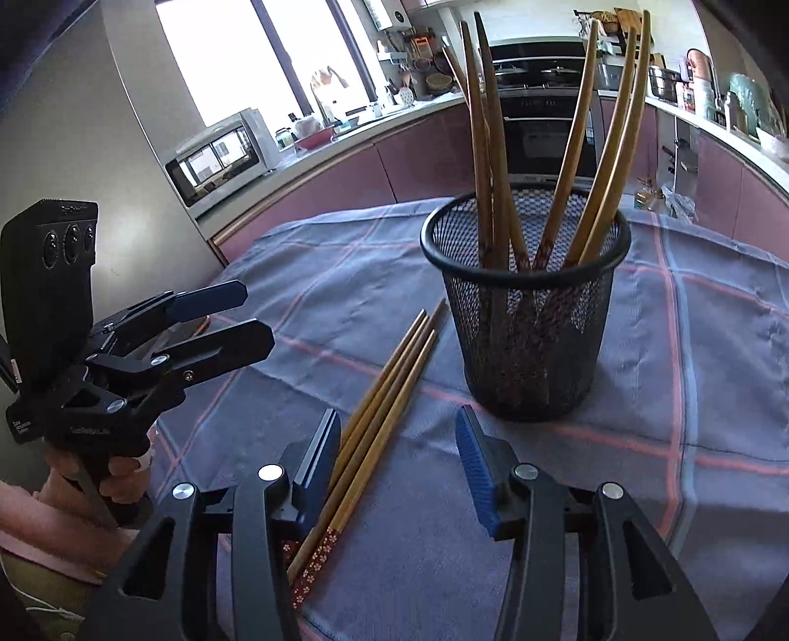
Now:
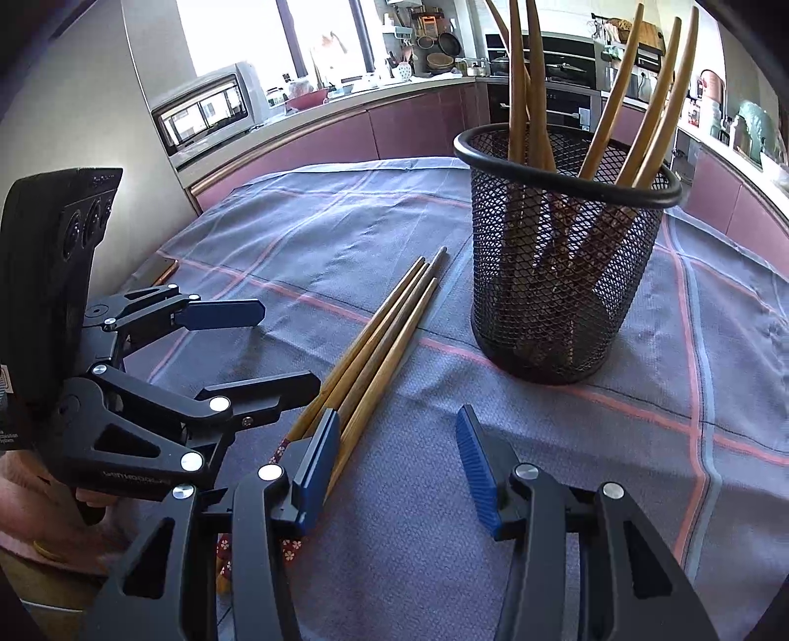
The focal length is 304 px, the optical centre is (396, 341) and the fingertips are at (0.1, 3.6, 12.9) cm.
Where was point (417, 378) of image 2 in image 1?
[418, 422]
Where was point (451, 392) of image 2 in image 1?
[446, 434]
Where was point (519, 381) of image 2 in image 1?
[504, 422]
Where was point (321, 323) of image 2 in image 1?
[340, 377]
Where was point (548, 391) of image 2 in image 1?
[532, 429]
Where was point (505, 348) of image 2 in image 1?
[491, 394]
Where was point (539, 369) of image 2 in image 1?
[522, 409]
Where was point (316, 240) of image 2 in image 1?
[332, 297]
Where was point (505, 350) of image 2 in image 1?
[491, 395]
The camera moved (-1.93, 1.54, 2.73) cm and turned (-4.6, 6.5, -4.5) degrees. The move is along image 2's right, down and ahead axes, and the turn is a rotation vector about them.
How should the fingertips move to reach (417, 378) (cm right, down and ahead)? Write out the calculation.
Same point in image 1: (418, 422)
Lens distortion: small
Without the rotation = (418, 422) rotated by (4.6, -6.5, 4.5) degrees = (378, 396)
Parallax in x = 378 - 417 = -39 px
Pixels from centre = 378 - 396 = -18 px
Depth = (focal length · move right - pixels from centre · move ahead) / parallax = (304 · (-1.93) - (-18) · 2.73) / (-39) = (-586.72 - (-49.14)) / (-39) = -537.58 / (-39) = 13.8 cm
Right of the camera = (x - centre x) · depth / focal length = (417 - 396) · 13.8 / 304 = 1.0 cm
Down from the camera = (y - centre y) · depth / focal length = (378 - 341) · 13.8 / 304 = 1.7 cm
From the fingertips = (right, down, depth) - fingertips = (1.0, 1.7, 13.8) - (0.1, 3.6, 12.9) = (0.9, -1.9, 0.9) cm
If I closed now, would that point be between the fingertips? maybe
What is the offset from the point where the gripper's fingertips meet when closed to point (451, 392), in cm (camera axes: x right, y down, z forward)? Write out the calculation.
Same point in image 1: (446, 434)
Lens distortion: small
Without the rotation = (446, 434) rotated by (4.6, -6.5, 4.5) degrees = (404, 409)
Parallax in x = 404 - 451 = -47 px
Pixels from centre = 404 - 396 = 8 px
Depth = (focal length · move right - pixels from centre · move ahead) / parallax = (304 · (-1.93) - 8 · 2.73) / (-47) = (-586.72 - 21.84) / (-47) = -608.56 / (-47) = 12.9 cm
Right of the camera = (x - centre x) · depth / focal length = (451 - 396) · 12.9 / 304 = 2.3 cm
Down from the camera = (y - centre y) · depth / focal length = (392 - 341) · 12.9 / 304 = 2.2 cm
From the fingertips = (right, down, depth) - fingertips = (2.3, 2.2, 12.9) - (0.1, 3.6, 12.9) = (2.2, -1.4, 0.0) cm
If I closed now, would that point be between the fingertips? maybe
